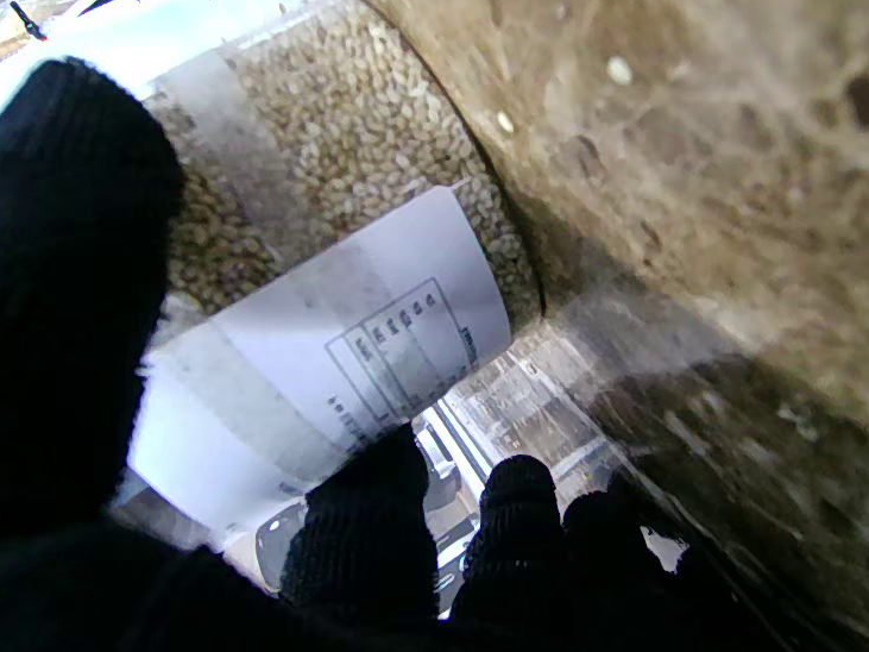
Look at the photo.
Physically, the white label is about 58 mm in length.
